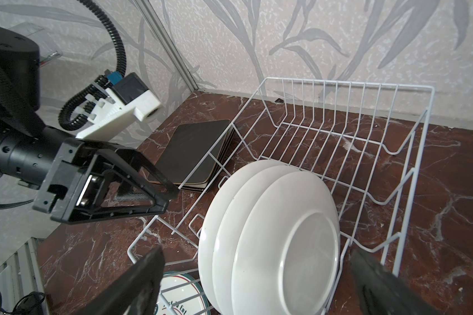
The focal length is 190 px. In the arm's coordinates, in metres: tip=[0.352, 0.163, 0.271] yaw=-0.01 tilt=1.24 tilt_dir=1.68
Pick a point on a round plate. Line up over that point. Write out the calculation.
Round plate: at (288, 247)
Going straight down, the gripper lands at: (296, 298)
Error right in the image ≈ 0.003 m
Error up in the image ≈ 0.036 m
Image right, in the arm's axes = (cos(yaw), sin(yaw)) = (cos(-0.01), sin(-0.01)) = (1.000, -0.010)
Image up, in the arm's axes = (-sin(yaw), cos(yaw)) = (0.010, 1.000)
Move = error right × image right + error up × image up = 0.003 × (1.000, -0.010) + 0.036 × (0.010, 1.000) = (0.003, 0.036) m
Target = tip + move = (0.352, 0.163) + (0.003, 0.036) = (0.355, 0.199) m
Distance to move = √(0.003² + 0.036²) = 0.036 m
Lined up before the move (within 0.02 m)? 0.036 ≥ 0.02, so no
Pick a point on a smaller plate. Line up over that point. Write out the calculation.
Smaller plate: at (171, 281)
Going straight down, the gripper lands at: (296, 298)
Error right in the image ≈ -0.227 m
Error up in the image ≈ 0.040 m
Image right, in the arm's axes = (cos(yaw), sin(yaw)) = (cos(-0.01), sin(-0.01)) = (1.000, -0.010)
Image up, in the arm's axes = (-sin(yaw), cos(yaw)) = (0.010, 1.000)
Move = error right × image right + error up × image up = -0.227 × (1.000, -0.010) + 0.040 × (0.010, 1.000) = (-0.227, 0.042) m
Target = tip + move = (0.352, 0.163) + (-0.227, 0.042) = (0.125, 0.205) m
Distance to move = √((-0.227)² + 0.042²) = 0.231 m
Lined up before the move (within 0.02 m)? 0.231 ≥ 0.02, so no
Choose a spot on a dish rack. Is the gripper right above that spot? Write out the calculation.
Dish rack: at (316, 124)
Going straight down, the gripper lands at: (296, 298)
Error right in the image ≈ 0.090 m
Error up in the image ≈ 0.352 m
Image right, in the arm's axes = (cos(yaw), sin(yaw)) = (cos(-0.01), sin(-0.01)) = (1.000, -0.010)
Image up, in the arm's axes = (-sin(yaw), cos(yaw)) = (0.010, 1.000)
Move = error right × image right + error up × image up = 0.090 × (1.000, -0.010) + 0.352 × (0.010, 1.000) = (0.094, 0.351) m
Target = tip + move = (0.352, 0.163) + (0.094, 0.351) = (0.446, 0.514) m
Distance to move = √(0.094² + 0.351²) = 0.363 m
Lined up (within 0.02 m)? 0.363 ≥ 0.02, so no
